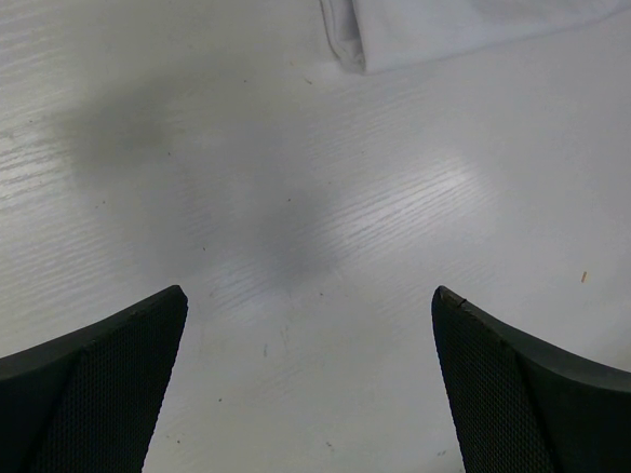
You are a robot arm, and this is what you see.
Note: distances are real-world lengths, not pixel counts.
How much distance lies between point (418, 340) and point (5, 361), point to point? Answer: Approximately 11 in.
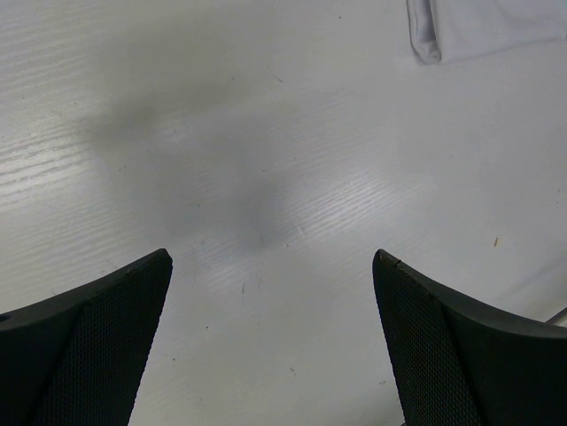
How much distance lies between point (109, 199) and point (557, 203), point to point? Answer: Approximately 19 in.
